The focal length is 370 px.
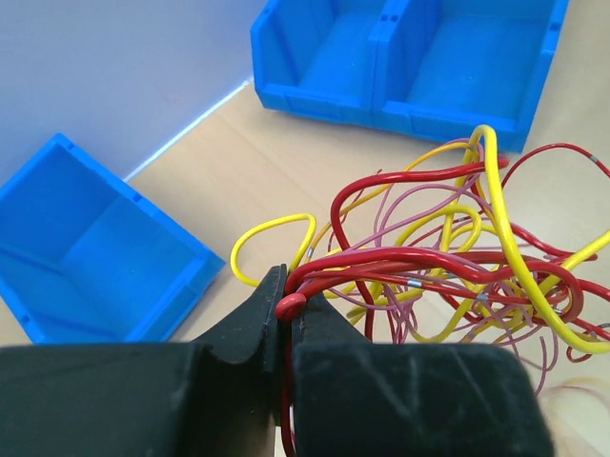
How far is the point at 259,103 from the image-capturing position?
52.2 cm

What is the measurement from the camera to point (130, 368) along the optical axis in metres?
0.032

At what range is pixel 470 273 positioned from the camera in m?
0.104

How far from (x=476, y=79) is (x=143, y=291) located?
0.464 meters

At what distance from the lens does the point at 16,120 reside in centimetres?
40.2

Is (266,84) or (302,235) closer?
(302,235)

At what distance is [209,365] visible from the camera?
4.0 centimetres

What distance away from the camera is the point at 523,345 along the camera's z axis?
31.1cm

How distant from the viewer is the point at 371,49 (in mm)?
363

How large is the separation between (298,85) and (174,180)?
0.212 metres

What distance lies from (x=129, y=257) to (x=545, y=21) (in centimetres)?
58.3

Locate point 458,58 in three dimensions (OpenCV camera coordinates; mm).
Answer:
(188, -218, 459)

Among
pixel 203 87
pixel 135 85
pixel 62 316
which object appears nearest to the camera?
pixel 62 316

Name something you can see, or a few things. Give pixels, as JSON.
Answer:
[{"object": "cables", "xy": [449, 258]}]

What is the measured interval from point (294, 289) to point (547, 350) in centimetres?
29.0

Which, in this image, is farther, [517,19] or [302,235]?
[517,19]

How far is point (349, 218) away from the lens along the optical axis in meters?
0.406

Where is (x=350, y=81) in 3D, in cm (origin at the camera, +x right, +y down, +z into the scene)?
(5.6, -20.1, 49.0)
